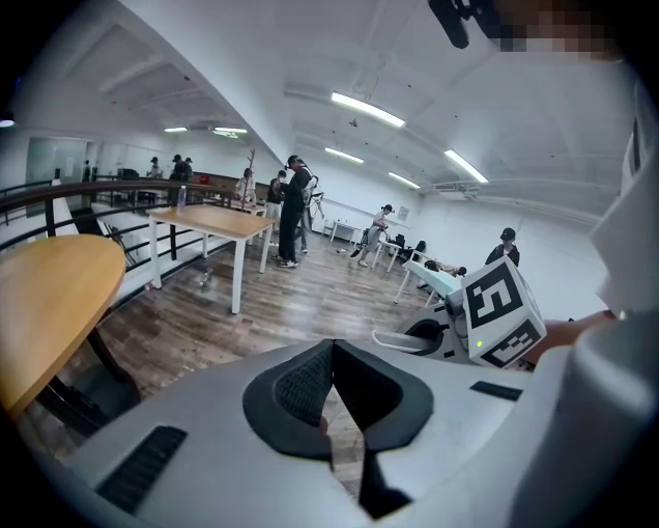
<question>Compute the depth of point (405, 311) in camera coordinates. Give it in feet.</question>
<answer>7.6 ft</answer>
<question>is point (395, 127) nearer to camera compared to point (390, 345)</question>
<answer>No</answer>
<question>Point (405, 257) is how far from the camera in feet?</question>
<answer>18.8 ft</answer>
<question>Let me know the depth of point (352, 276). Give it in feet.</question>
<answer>10.1 ft</answer>
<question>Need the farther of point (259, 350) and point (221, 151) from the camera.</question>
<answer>Point (221, 151)</answer>
